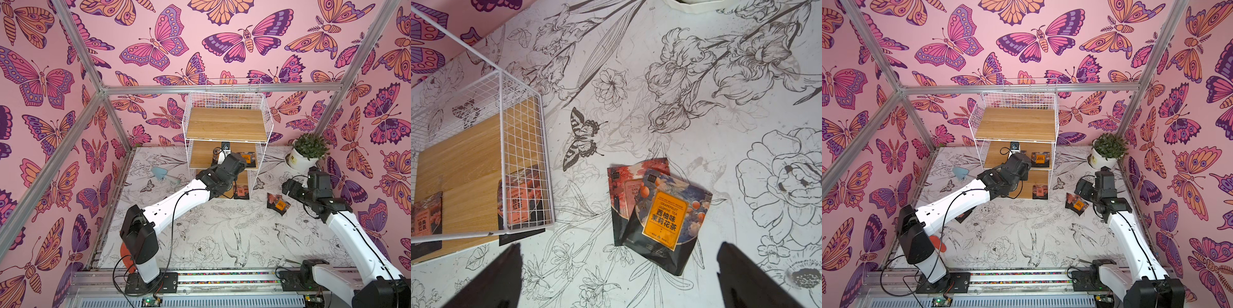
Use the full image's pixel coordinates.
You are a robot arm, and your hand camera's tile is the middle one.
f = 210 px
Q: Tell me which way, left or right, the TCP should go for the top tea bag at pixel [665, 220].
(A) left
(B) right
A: B
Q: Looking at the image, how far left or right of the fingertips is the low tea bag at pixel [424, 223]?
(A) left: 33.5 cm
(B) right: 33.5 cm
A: A
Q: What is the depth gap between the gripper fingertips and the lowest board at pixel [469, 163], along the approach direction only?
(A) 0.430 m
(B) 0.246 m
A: B
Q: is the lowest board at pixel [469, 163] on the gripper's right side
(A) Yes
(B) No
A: B
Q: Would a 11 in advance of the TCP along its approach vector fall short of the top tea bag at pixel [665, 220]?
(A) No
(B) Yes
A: A
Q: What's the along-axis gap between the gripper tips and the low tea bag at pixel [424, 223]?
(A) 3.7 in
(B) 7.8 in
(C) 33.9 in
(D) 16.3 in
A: B
